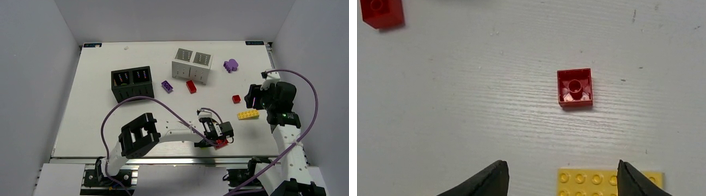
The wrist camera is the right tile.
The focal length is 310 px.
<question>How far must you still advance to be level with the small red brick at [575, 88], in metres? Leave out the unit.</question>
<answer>0.142</answer>
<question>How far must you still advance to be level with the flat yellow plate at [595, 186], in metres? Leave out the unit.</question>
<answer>0.058</answer>
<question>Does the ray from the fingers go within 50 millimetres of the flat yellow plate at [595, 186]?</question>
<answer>no</answer>
